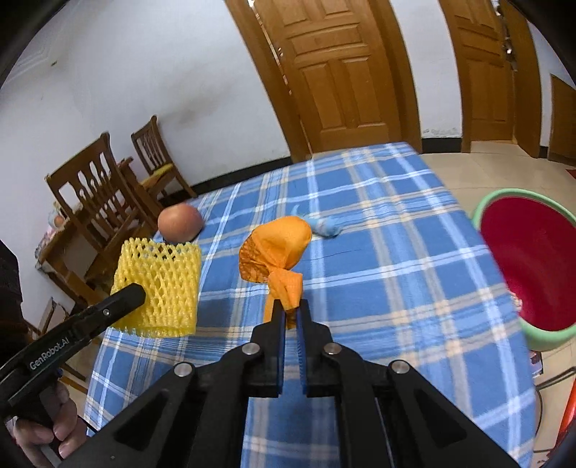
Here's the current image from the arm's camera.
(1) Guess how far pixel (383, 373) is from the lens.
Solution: approximately 67 mm
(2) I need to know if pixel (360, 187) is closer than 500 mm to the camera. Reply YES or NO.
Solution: YES
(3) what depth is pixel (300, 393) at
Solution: approximately 144 mm
